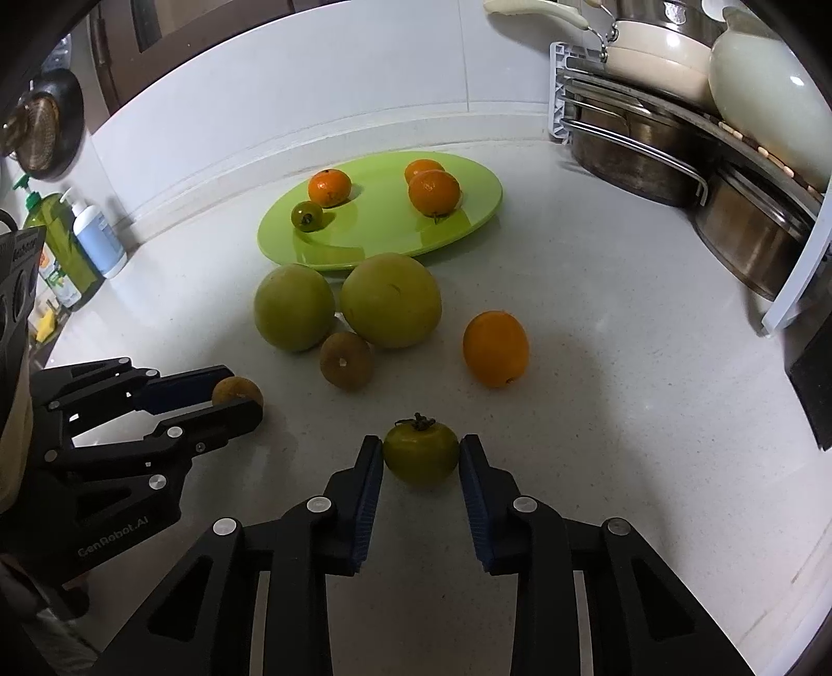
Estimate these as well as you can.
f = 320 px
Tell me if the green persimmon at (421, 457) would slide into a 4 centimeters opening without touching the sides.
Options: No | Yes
Yes
